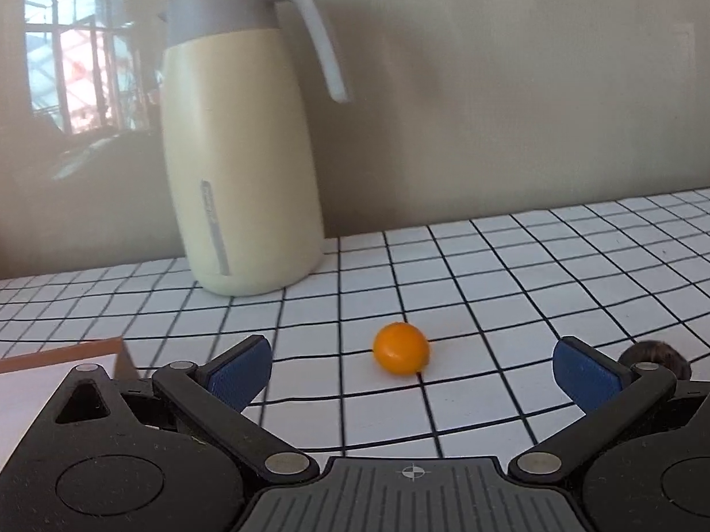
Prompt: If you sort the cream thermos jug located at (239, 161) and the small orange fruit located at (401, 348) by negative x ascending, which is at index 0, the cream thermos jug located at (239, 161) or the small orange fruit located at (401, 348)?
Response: The small orange fruit

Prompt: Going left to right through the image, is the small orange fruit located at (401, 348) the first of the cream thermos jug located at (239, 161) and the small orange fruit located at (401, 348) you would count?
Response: No

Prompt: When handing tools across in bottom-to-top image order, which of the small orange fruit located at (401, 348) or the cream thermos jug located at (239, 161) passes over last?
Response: The cream thermos jug

